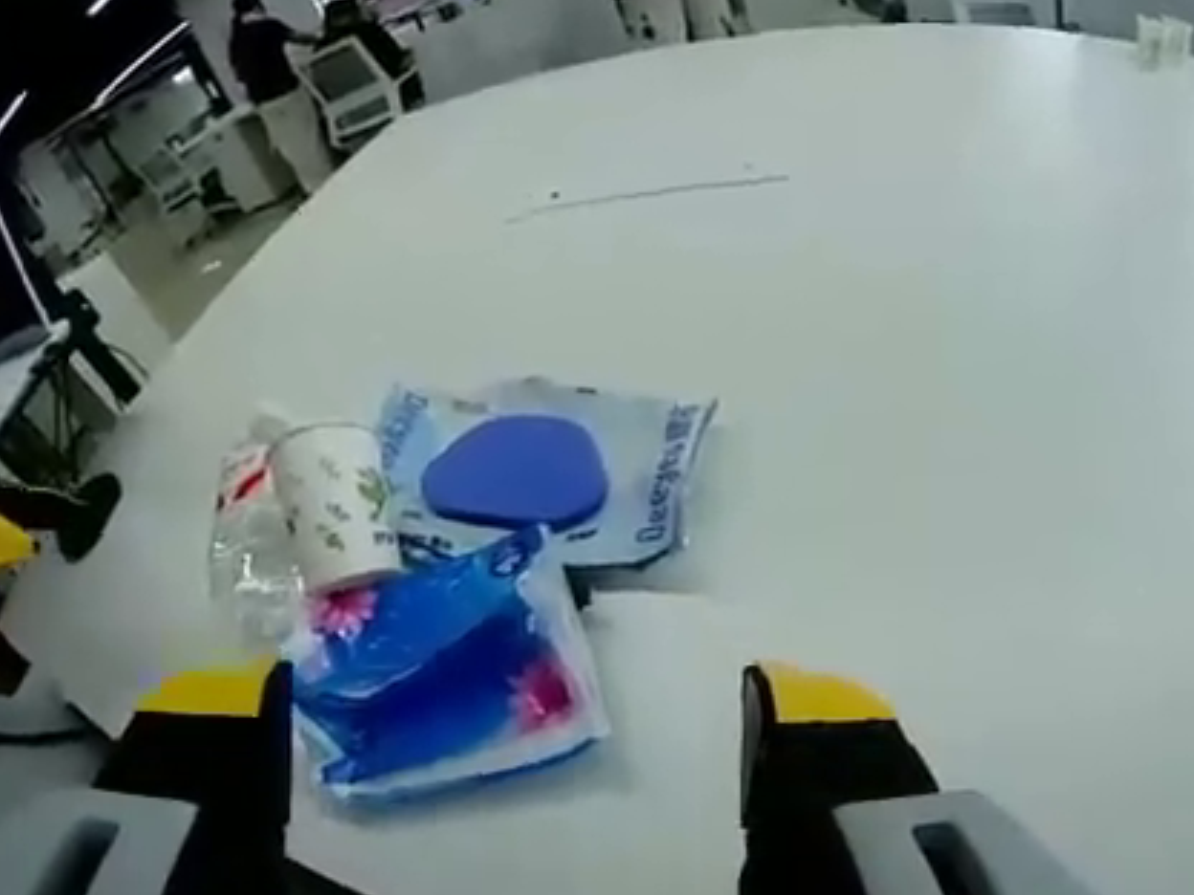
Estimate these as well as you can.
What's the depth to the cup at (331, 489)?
294 mm
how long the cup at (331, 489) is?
84 mm
